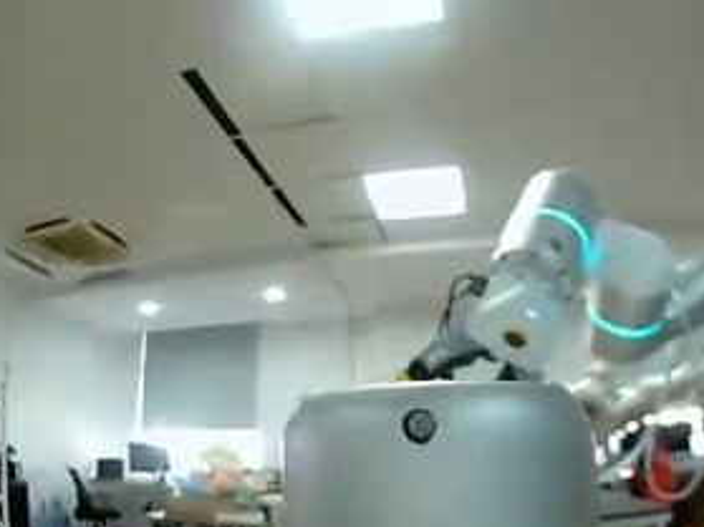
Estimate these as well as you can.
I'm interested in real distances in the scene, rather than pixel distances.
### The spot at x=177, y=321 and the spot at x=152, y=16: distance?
Approx. 160.4 in

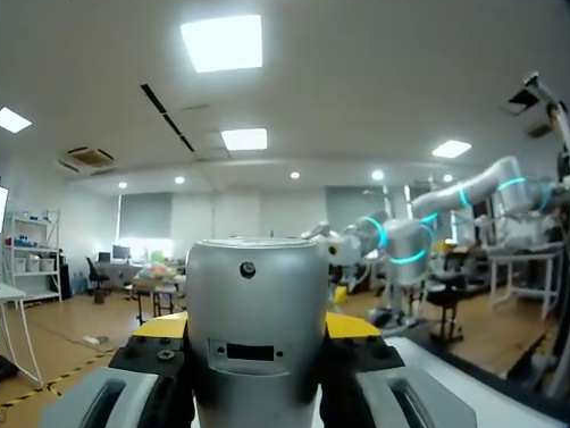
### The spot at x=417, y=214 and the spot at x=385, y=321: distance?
Approx. 68.8 in

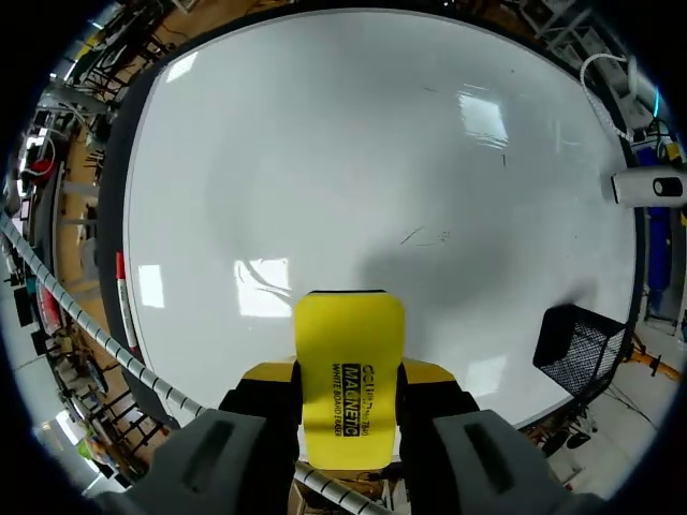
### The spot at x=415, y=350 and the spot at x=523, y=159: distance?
Approx. 8.7 in

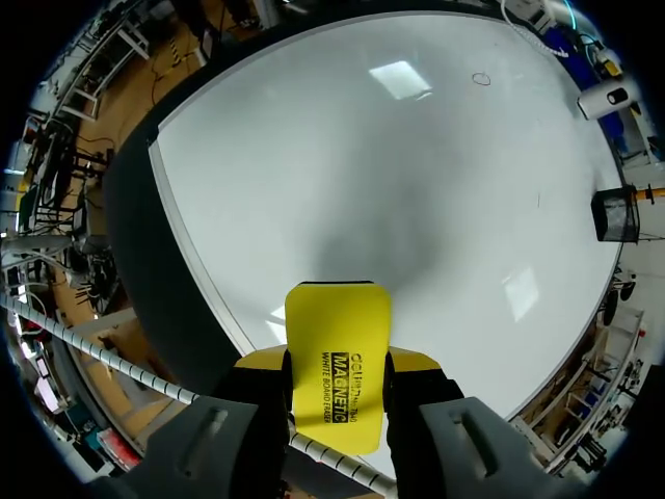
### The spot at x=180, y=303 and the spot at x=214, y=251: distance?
Approx. 2.9 in

